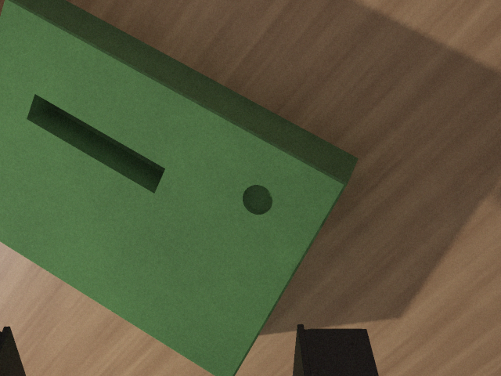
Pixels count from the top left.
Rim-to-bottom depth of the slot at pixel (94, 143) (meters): 0.013
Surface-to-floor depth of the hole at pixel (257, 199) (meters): 0.003
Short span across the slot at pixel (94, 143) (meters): 0.007
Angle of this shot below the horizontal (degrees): 68
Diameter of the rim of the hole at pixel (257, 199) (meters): 0.007
